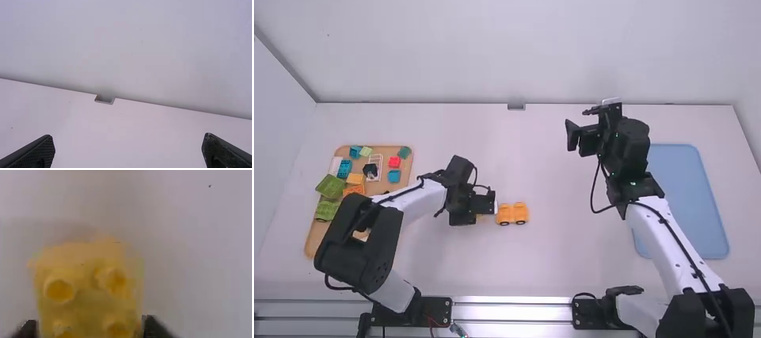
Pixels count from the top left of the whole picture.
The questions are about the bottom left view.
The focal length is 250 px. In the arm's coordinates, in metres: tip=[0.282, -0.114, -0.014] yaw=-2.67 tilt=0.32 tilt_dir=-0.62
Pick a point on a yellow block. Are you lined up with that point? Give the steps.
Yellow block: pixel (87, 305)
Where the gripper would land: (91, 331)
Error right in the picture ~ 0.001 m
Error up in the picture ~ 0.015 m
Picture right, in the arm's axes = (cos(yaw), sin(yaw)) = (cos(-2.67), sin(-2.67)) = (-0.891, -0.454)
Picture up, in the arm's axes = (-sin(yaw), cos(yaw)) = (0.454, -0.891)
Move = error right * picture right + error up * picture up = 0.001 * (-0.891, -0.454) + 0.015 * (0.454, -0.891) = (0.006, -0.014) m
New position = tip + move = (0.282, -0.114) + (0.006, -0.014) = (0.288, -0.128) m
Distance to move = sqrt(0.006**2 + (-0.014)**2) = 0.015 m
Lined up (within 0.02 m)? 0.015 < 0.02, so yes
